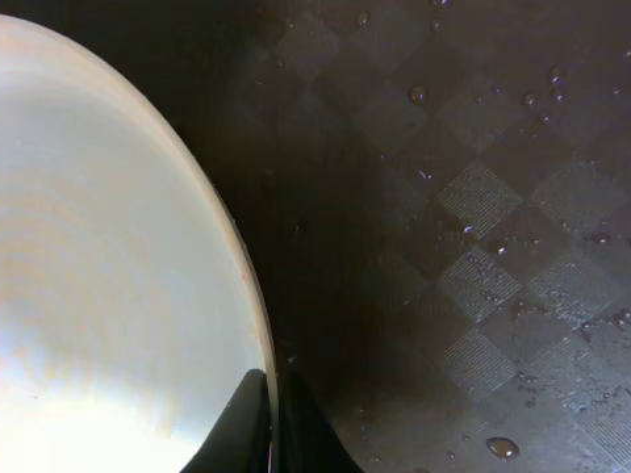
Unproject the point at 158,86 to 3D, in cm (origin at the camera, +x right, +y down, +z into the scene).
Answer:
(-4.2, -4.0, 10.9)

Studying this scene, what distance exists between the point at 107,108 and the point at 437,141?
0.082m

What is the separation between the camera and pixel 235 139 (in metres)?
0.105

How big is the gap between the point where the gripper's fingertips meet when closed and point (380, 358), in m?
0.026

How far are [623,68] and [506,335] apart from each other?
5.6 centimetres

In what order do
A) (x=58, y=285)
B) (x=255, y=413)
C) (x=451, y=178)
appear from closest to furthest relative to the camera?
(x=255, y=413) < (x=451, y=178) < (x=58, y=285)

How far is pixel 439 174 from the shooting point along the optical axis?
0.310 ft

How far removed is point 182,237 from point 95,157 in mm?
33

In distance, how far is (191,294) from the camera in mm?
105

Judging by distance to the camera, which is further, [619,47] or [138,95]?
[138,95]

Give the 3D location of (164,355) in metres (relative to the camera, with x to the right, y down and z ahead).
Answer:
(-0.040, 0.031, 0.109)

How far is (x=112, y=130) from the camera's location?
0.106m

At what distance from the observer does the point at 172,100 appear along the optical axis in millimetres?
108

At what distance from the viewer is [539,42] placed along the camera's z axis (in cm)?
8.8

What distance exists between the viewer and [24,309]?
120 millimetres

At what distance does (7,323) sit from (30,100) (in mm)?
68

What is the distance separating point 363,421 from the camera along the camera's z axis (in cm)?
10.3

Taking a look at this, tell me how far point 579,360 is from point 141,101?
0.115 m

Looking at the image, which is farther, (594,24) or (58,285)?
(58,285)

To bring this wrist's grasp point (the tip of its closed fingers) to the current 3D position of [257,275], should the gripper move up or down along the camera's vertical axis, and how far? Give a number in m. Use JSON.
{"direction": "up", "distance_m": 0.025}

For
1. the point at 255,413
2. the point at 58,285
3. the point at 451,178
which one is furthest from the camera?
the point at 58,285

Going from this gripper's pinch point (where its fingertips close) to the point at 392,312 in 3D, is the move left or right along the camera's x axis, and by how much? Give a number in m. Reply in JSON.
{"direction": "right", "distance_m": 0.027}

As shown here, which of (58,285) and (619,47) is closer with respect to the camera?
(619,47)

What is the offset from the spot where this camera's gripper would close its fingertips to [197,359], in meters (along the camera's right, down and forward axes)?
(-0.020, -0.003, 0.012)

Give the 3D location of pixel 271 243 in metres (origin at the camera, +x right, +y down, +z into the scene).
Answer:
(-0.011, 0.002, 0.105)

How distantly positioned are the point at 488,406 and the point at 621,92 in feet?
0.222

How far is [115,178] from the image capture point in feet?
0.352
